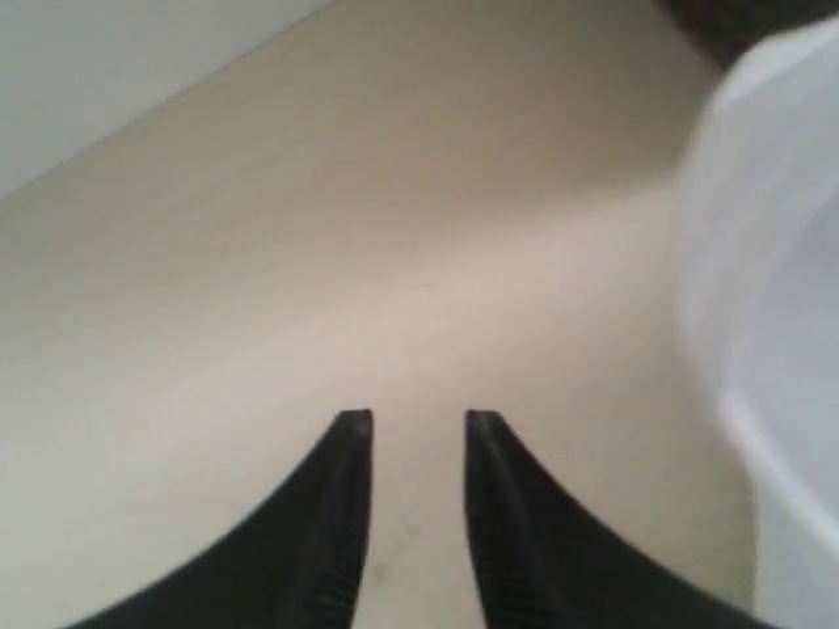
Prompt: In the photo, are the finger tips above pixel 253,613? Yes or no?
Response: Yes

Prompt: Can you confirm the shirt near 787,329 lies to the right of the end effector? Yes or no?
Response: Yes

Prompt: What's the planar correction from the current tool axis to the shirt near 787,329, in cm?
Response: 13.2 cm right, then 2.5 cm down

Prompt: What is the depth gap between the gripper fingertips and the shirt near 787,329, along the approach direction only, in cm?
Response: Approximately 11.3 cm

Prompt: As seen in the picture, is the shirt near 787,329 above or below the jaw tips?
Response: Above

